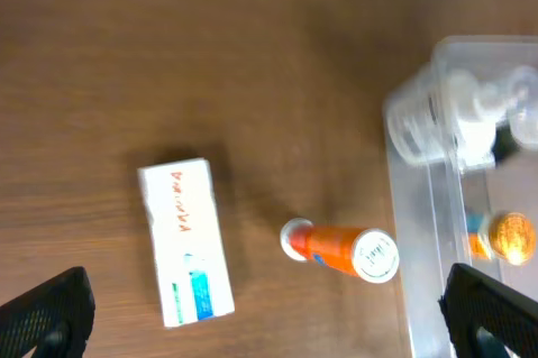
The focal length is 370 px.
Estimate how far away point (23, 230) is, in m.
0.283
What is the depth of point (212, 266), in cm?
28.2
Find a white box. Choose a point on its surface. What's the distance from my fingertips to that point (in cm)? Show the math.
Where the fingertips would meet: pixel (268, 285), depth ≈ 9.5 cm
White box: pixel (176, 184), depth ≈ 28.5 cm
Ahead = object depth - fingertip depth = 28.5 - 9.5 = 19.0 cm
Right of the fingertips ≈ -7.3 cm
Down from the fingertips ≈ -1.2 cm
Distance = √(ahead² + right² + down²) = √(19.0² + (-7.3)² + (-1.2)²) = 20.4 cm
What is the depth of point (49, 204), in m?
0.290
